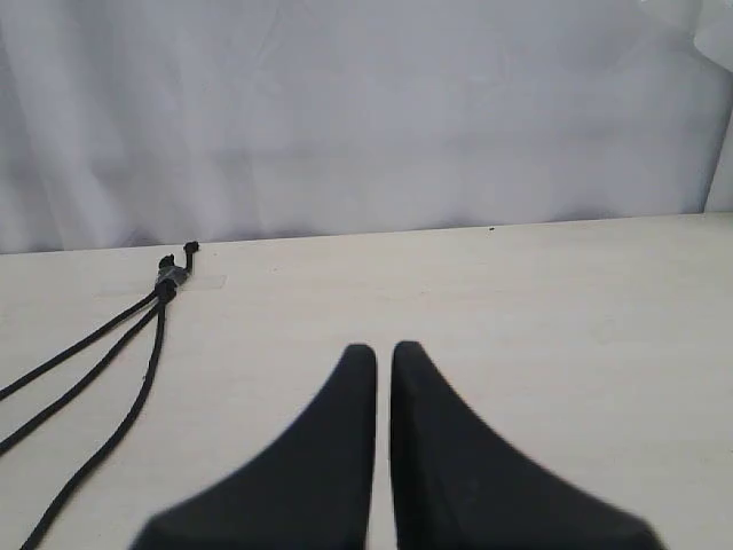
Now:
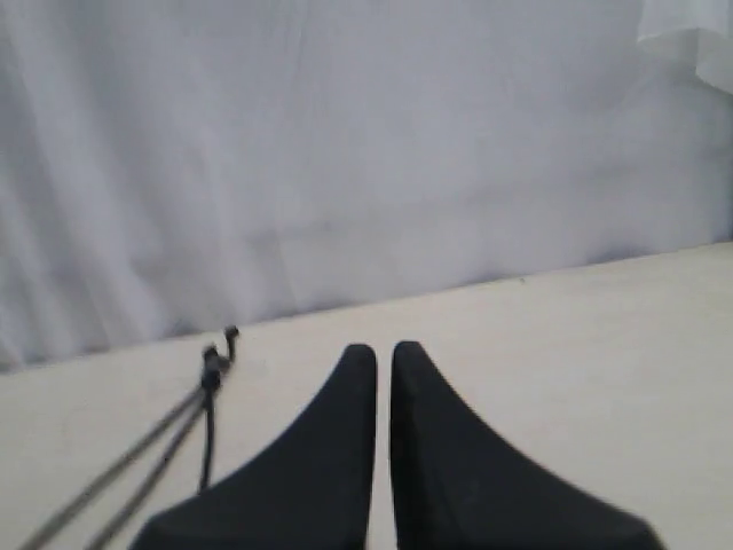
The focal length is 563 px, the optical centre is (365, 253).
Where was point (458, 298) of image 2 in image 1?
[426, 240]
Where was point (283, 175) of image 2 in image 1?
[264, 88]
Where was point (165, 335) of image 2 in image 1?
[121, 240]
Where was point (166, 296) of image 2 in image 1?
[127, 200]
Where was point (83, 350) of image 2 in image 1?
[32, 246]
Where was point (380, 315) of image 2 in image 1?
[346, 247]
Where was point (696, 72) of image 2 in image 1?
[694, 43]
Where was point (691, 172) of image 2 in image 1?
[672, 144]
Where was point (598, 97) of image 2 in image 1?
[596, 53]
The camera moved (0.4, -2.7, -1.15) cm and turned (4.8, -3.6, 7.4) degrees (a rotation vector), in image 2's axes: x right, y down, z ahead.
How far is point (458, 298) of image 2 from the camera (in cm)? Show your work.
Match in image 1: (426, 240)
Lens distortion: small
Corrected for the turn = (426, 240) rotated by (-4.8, 3.6, -7.4) degrees = (463, 277)
Disparity in y = 277 − 298 = -21 px
Pixels from centre = 277 − 253 = 24 px
Depth = (focal length × move down − pixels from centre × move ahead) ÷ disparity = (563 × (-2.7) − 24 × (-1.15)) ÷ (-21) = (-1520.1 − (-27.6)) ÷ (-21) = -1492.5 ÷ (-21) = 71.1 cm
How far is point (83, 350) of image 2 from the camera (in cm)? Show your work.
Match in image 1: (32, 246)
Lens distortion: small
Corrected for the turn = (32, 246) rotated by (-4.8, 3.6, -7.4) degrees = (81, 332)
Disparity in y = 332 − 350 = -18 px
Pixels from centre = 332 − 253 = 79 px
Depth = (focal length × move down − pixels from centre × move ahead) ÷ disparity = (563 × (-2.7) − 79 × (-1.15)) ÷ (-18) = (-1520.1 − (-90.85)) ÷ (-18) = -1429.25 ÷ (-18) = 79.4 cm
